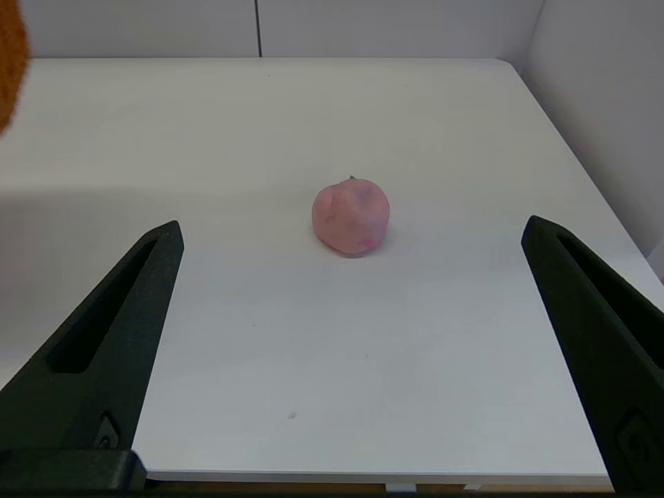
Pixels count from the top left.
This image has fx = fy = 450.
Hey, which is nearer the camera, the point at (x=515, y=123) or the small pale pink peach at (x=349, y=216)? the small pale pink peach at (x=349, y=216)
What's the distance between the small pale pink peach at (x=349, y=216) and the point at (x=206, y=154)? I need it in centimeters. about 22.8 cm
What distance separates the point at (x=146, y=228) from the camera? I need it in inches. about 16.4 in
